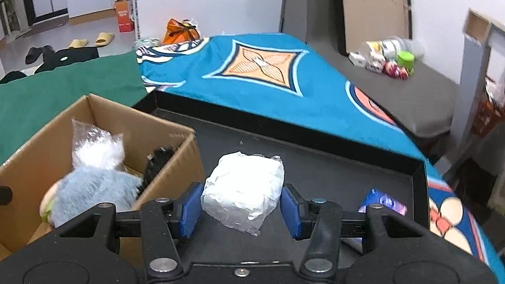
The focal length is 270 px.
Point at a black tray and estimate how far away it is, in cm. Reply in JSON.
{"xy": [336, 168], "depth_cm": 31.2}
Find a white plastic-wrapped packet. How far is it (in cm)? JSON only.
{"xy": [243, 188], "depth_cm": 12.4}
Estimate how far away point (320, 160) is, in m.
0.323
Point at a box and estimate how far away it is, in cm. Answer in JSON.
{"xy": [121, 5], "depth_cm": 174.3}
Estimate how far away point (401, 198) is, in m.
0.272
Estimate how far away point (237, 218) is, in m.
0.121
